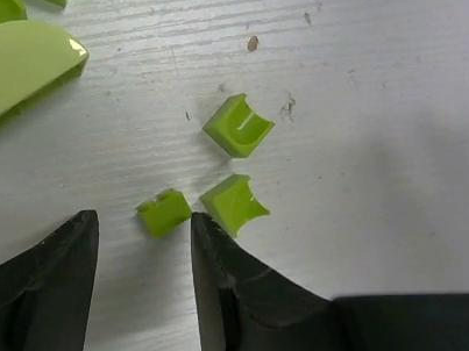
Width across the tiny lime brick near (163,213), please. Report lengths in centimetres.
1.6 centimetres.
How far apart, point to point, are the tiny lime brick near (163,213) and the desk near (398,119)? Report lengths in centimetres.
10.4 centimetres.
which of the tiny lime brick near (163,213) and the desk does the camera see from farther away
The desk.
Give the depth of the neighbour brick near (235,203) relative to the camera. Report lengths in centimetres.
15.5 centimetres.
